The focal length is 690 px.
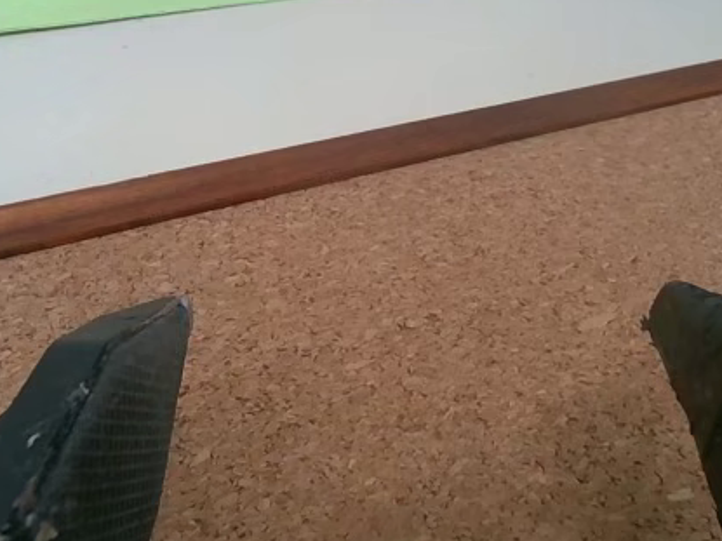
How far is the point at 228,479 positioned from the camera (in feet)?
0.38

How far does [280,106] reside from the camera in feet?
0.78

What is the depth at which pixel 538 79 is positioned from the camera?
0.26m

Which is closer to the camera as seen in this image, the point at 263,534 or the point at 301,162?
the point at 263,534

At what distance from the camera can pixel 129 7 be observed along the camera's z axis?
30.4cm

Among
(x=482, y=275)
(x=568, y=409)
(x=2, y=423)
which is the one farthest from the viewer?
(x=482, y=275)

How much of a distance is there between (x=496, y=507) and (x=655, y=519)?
26mm

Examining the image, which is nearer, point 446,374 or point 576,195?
point 446,374

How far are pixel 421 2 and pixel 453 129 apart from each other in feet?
0.49

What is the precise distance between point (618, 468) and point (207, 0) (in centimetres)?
27.7

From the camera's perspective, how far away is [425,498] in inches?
4.45

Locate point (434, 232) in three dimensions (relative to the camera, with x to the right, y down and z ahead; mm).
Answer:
(18, -9, 167)

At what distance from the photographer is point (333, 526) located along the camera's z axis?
10.9 centimetres

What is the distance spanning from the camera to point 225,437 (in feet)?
0.40

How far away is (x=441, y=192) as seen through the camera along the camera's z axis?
181mm

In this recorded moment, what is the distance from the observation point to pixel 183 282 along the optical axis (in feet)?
0.49

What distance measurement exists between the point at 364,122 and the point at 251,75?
54 millimetres

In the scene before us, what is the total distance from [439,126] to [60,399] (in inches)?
6.08

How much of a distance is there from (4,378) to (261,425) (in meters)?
0.05

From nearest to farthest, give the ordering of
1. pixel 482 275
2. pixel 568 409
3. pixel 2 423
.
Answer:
pixel 2 423
pixel 568 409
pixel 482 275

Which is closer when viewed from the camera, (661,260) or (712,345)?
(712,345)

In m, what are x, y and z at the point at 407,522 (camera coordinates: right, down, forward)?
(0.008, 0.040, 0.110)

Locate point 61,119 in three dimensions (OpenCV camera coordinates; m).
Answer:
(-0.099, -0.050, 0.227)
